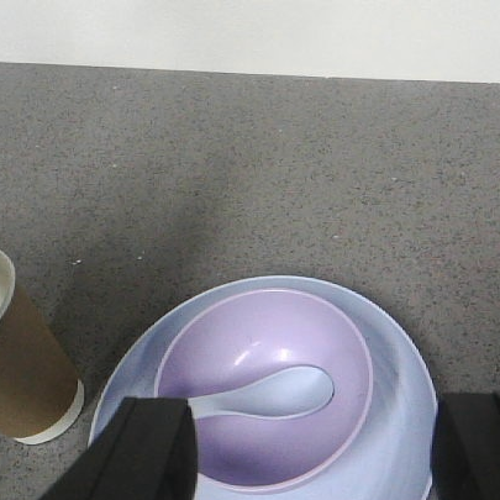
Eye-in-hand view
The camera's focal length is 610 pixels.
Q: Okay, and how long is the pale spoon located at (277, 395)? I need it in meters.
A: roughly 0.087 m
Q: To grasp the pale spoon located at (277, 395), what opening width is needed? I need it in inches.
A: roughly 1.0 in
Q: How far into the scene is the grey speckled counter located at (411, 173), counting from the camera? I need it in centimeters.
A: roughly 54.0 cm
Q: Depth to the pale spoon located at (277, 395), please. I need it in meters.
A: roughly 0.415 m
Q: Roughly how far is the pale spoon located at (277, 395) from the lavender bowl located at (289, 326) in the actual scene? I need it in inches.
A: roughly 1.9 in
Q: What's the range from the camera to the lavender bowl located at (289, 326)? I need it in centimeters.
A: roughly 41.9 cm
